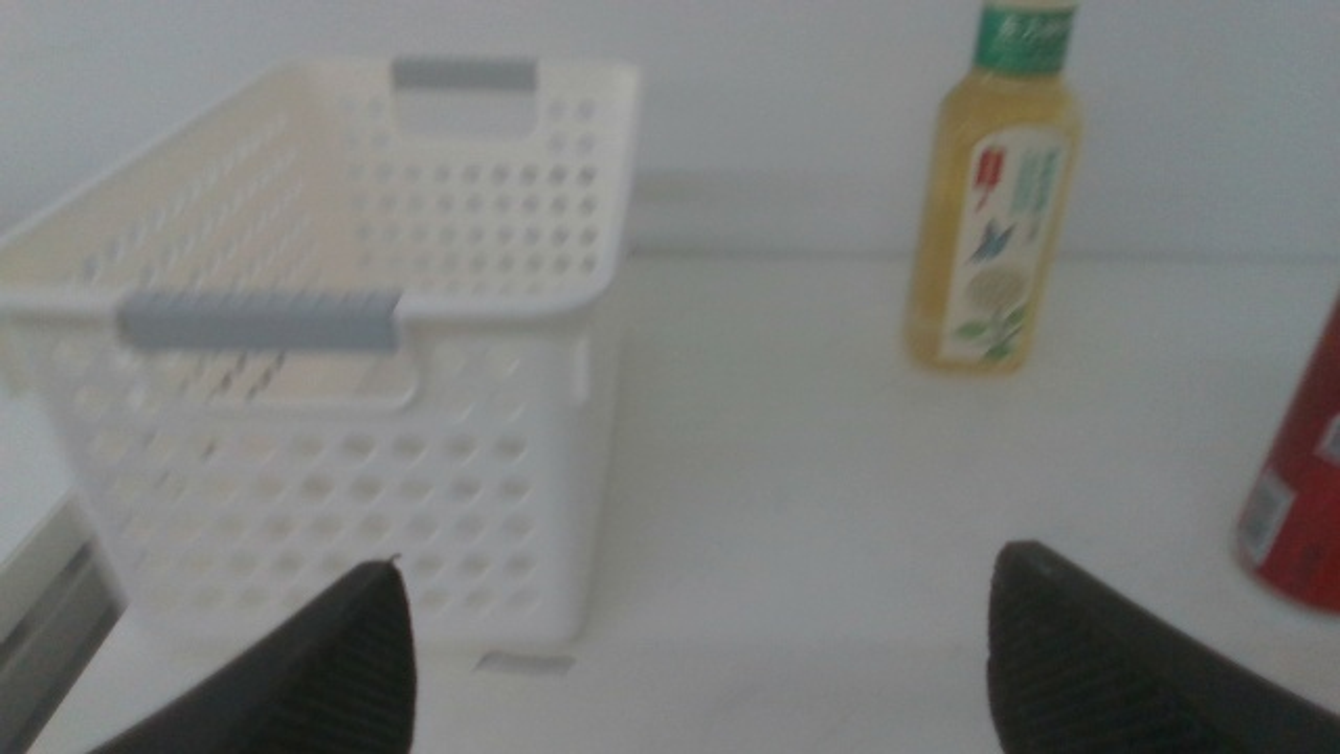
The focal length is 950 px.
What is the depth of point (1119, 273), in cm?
61.4
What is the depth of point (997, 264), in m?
0.460
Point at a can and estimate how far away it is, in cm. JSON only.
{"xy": [1290, 512], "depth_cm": 34.5}
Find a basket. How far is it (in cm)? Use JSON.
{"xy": [304, 306], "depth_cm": 24.5}
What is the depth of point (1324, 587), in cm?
34.4
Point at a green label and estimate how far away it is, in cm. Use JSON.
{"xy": [1026, 34], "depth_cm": 41.4}
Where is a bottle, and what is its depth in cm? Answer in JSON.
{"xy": [1008, 128], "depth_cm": 42.6}
